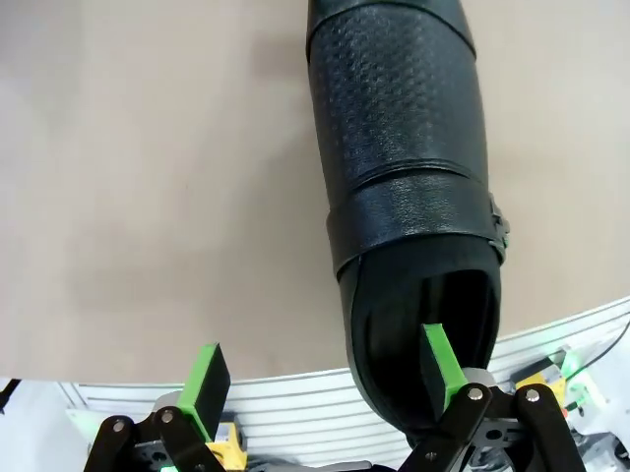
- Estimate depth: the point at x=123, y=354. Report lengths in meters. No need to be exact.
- 0.24 m
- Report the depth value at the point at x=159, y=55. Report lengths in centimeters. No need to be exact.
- 16 cm
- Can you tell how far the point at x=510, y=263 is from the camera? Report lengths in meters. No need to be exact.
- 0.22 m
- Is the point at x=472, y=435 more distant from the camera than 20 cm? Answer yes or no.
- no
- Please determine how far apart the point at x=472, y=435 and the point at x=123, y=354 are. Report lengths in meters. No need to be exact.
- 0.25 m
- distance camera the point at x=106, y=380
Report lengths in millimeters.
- 250 mm
